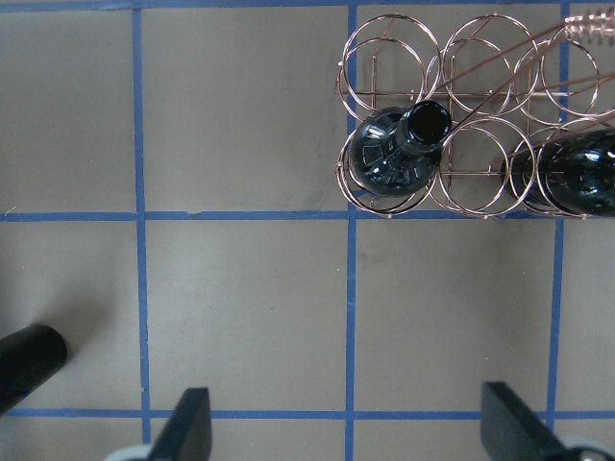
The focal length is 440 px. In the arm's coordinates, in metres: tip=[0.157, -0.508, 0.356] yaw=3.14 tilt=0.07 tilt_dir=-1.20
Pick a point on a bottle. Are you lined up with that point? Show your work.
Bottle: at (406, 167)
Where the gripper would land: (329, 273)
Offset right in the image ~ 0.055 m
Offset up in the image ~ 0.100 m
Image right, in the arm's axes = (cos(yaw), sin(yaw)) = (cos(3.14), sin(3.14)) = (-1.000, 0.002)
Image up, in the arm's axes = (-sin(yaw), cos(yaw)) = (-0.002, -1.000)
Move = offset right * image right + offset up * image up = 0.055 * (-1.000, 0.002) + 0.100 * (-0.002, -1.000) = (-0.055, -0.100) m
Goal = tip + move = (0.157, -0.508) + (-0.055, -0.100) = (0.102, -0.608) m
Length of the move = sqrt((-0.055)**2 + (-0.100)**2) = 0.114 m
Lined up (within 0.02 m)? 0.114 >= 0.02, so no
